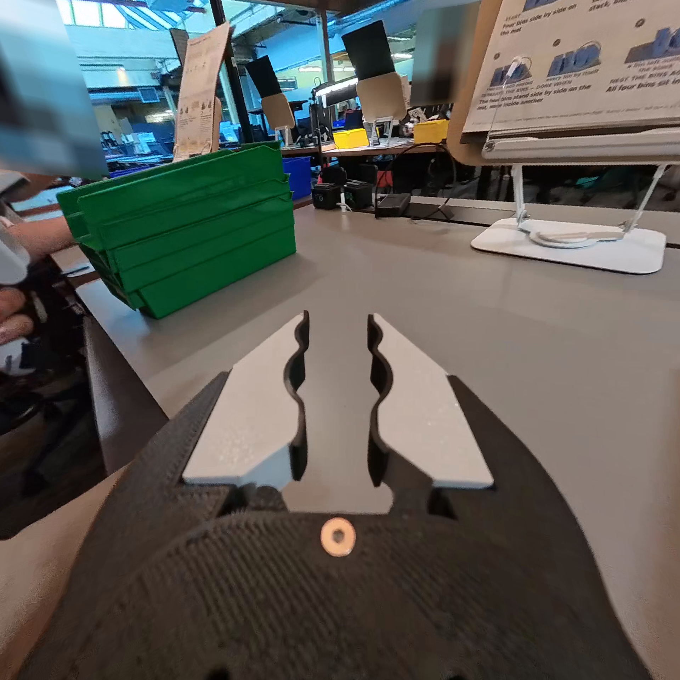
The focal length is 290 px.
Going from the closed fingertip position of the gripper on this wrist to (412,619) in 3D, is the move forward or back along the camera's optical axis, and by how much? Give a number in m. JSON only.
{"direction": "back", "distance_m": 0.111}

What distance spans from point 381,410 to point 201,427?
48 millimetres

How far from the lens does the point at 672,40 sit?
0.264 meters

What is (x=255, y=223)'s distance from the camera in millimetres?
443

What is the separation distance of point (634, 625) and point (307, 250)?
54.3 centimetres

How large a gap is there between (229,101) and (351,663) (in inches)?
212.77

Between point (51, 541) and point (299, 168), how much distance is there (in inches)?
36.56

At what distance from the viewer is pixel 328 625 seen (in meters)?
0.041

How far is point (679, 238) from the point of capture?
1.332ft

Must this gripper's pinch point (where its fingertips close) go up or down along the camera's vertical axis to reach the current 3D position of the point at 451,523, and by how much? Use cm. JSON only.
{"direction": "down", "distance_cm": 4.8}

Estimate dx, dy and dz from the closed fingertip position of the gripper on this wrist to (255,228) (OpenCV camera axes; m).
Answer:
(-0.133, -0.159, 0.293)

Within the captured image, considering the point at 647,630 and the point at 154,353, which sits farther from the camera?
the point at 154,353

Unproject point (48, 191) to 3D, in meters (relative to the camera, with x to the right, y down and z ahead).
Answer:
(-1.116, -0.570, 1.092)

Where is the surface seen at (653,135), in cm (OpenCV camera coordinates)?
(29.9, -19.5, 27.2)

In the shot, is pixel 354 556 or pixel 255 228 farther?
pixel 255 228

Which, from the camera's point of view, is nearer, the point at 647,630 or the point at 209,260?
the point at 647,630

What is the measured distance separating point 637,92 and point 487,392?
0.339 m

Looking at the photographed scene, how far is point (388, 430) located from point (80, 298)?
63.0 cm

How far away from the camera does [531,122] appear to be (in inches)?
13.33

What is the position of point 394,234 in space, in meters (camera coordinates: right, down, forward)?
(0.106, -0.208, 0.562)

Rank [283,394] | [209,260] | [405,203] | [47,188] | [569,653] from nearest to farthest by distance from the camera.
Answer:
1. [569,653]
2. [283,394]
3. [209,260]
4. [405,203]
5. [47,188]

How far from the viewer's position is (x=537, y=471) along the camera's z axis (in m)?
0.065

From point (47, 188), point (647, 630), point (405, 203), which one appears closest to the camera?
point (647, 630)

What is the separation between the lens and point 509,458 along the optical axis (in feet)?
0.222

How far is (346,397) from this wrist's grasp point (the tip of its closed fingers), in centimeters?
11.4

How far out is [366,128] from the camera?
2.008 meters

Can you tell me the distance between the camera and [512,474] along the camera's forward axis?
6.4cm
